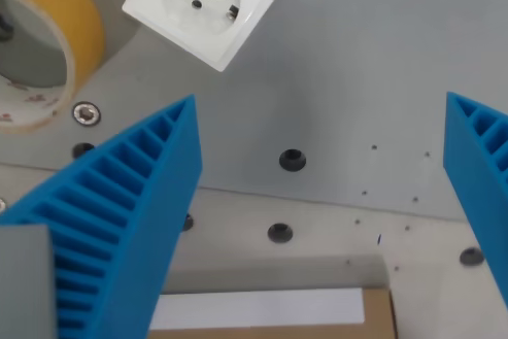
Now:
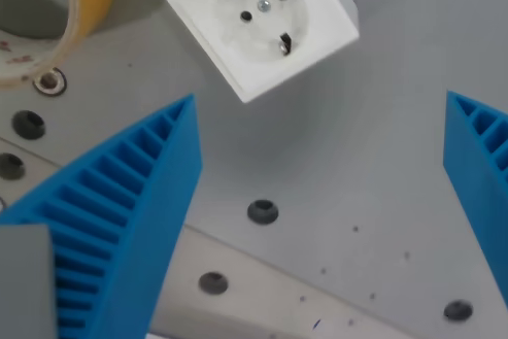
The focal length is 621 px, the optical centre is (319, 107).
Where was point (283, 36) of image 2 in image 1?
[231, 8]
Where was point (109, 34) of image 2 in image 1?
[113, 60]
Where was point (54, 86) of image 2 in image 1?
[92, 116]
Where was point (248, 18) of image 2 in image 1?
[199, 4]
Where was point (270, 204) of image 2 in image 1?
[298, 152]
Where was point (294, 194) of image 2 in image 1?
[310, 135]
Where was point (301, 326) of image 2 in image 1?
[366, 245]
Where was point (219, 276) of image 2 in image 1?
[284, 226]
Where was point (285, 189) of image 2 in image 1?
[301, 134]
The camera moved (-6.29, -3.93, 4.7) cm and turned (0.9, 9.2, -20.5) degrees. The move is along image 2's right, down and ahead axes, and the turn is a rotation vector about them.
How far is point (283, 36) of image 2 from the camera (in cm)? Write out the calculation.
Same point in image 1: (231, 8)
Lens distortion: small
Without the rotation = (231, 8) rotated by (-0.9, -9.2, 20.5) degrees = (169, -28)
Disparity in x = 169 − 283 = -114 px
Pixels from centre = 169 − 319 = -150 px
Depth = (focal length × move right − pixels from centre × move ahead) ÷ disparity = (621 × (-6.29) − (-150) × 4.7) ÷ (-114) = (-3906.09 − (-705)) ÷ (-114) = -3201.09 ÷ (-114) = 28.1 cm
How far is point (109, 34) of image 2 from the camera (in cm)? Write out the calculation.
Same point in image 1: (113, 60)
Lens distortion: small
Without the rotation = (113, 60) rotated by (-0.9, -9.2, 20.5) degrees = (28, -25)
Disparity in x = 28 − 109 = -81 px
Pixels from centre = 28 − 319 = -291 px
Depth = (focal length × move right − pixels from centre × move ahead) ÷ disparity = (621 × (-6.29) − (-291) × 4.7) ÷ (-81) = (-3906.09 − (-1367.7)) ÷ (-81) = -2538.39 ÷ (-81) = 31.3 cm
